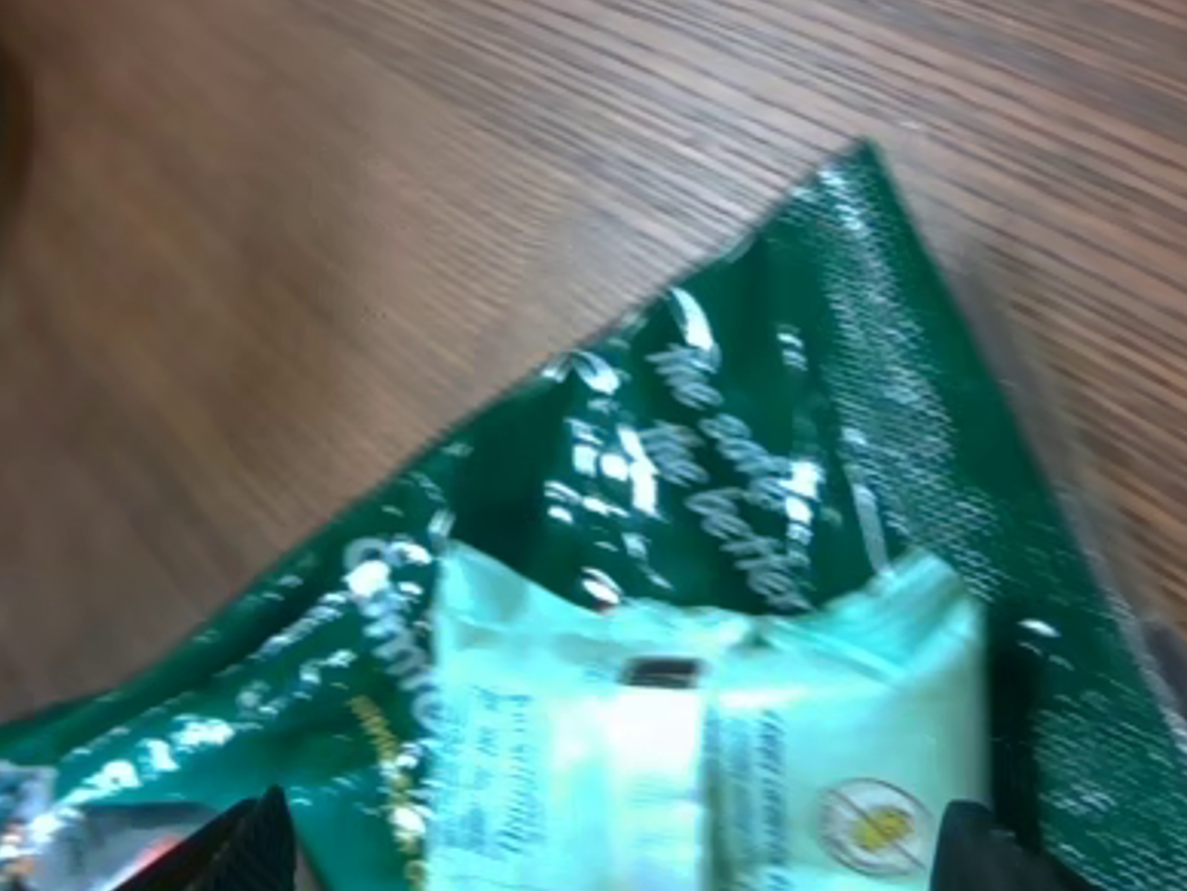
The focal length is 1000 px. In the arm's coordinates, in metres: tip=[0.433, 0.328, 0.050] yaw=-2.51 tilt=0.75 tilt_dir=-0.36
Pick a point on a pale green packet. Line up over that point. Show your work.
Pale green packet: pixel (705, 766)
Going straight down, the gripper lands at: (687, 821)
Error right in the image ~ 0.002 m
Error up in the image ~ 0.006 m
Image right, in the arm's axes = (cos(yaw), sin(yaw)) = (cos(-2.51), sin(-2.51)) = (-0.807, -0.590)
Image up, in the arm's axes = (-sin(yaw), cos(yaw)) = (0.590, -0.807)
Move = error right * image right + error up * image up = 0.002 * (-0.807, -0.590) + 0.006 * (0.590, -0.807) = (0.002, -0.006) m
Goal = tip + move = (0.433, 0.328) + (0.002, -0.006) = (0.435, 0.322) m
Length of the move = sqrt(0.002**2 + (-0.006)**2) = 0.006 m
Lined up before moving (within 0.02 m)? 0.006 < 0.02, so yes
